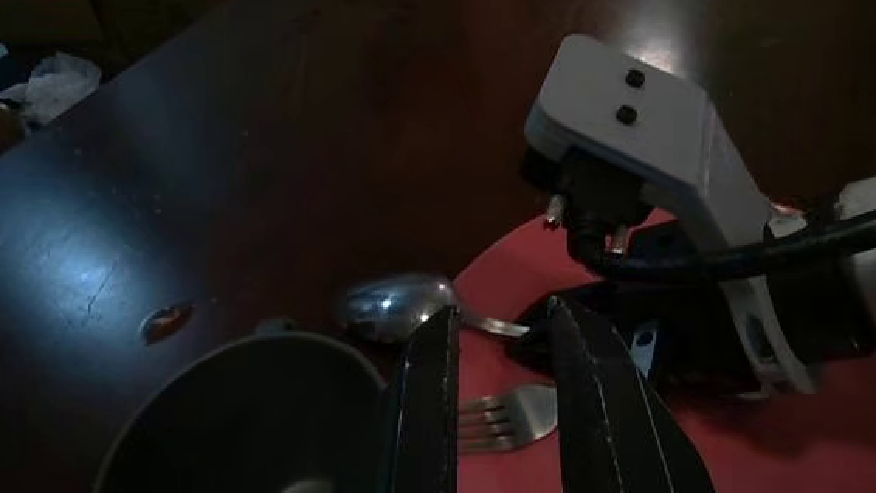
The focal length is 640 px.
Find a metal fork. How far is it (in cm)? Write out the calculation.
Location: (506, 422)
Opposite edges: (507, 393), (507, 450)
Size in the image = 450 - 393 = 57 px
True size ~ 2.3 cm
Distance = focal length * true size / size in the image = 640 * 2.3 / 57 = 25.8 cm
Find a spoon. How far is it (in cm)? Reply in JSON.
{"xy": [382, 310], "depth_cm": 30.0}
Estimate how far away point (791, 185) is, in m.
0.354
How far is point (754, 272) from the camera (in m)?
0.161
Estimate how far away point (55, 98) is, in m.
1.455
